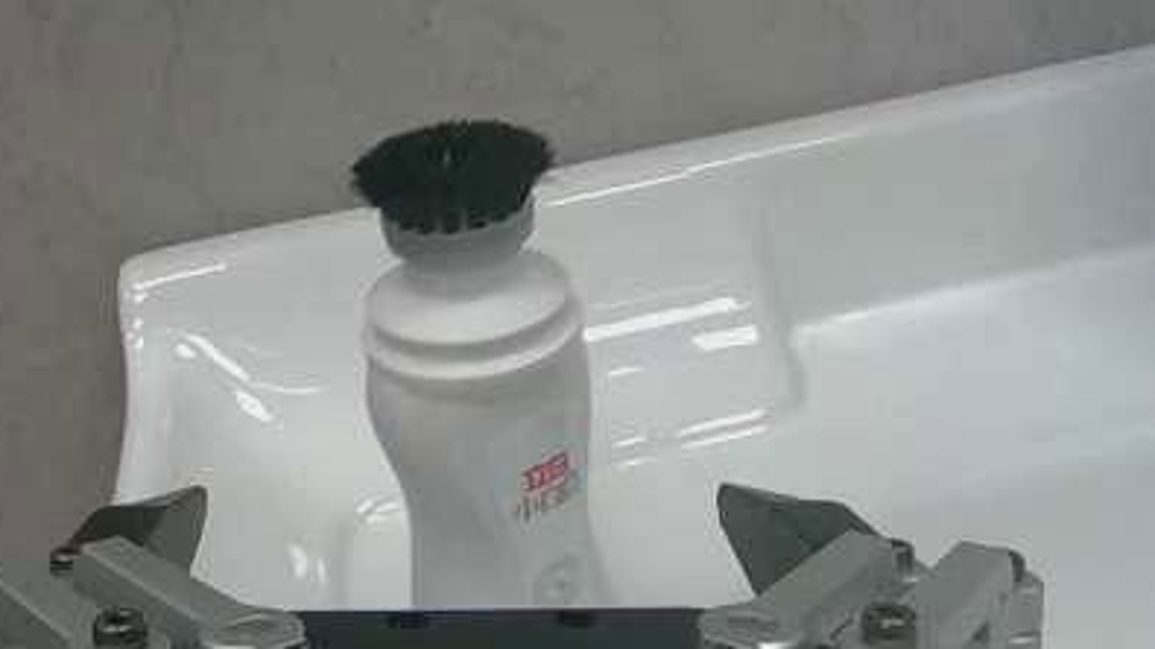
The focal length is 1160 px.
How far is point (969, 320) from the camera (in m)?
0.39
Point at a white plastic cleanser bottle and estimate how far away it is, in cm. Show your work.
Position in the image: (472, 422)
Opposite edges: (367, 372), (586, 358)
Size in the image = √((586 − 367)² + (372 − 358)²) = 219 px
Actual size ≈ 3.8 cm
Depth = focal length × actual size ÷ size in the image = 1160 × 3.8 ÷ 219 = 20.1 cm
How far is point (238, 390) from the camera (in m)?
0.35
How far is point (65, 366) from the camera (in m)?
0.40
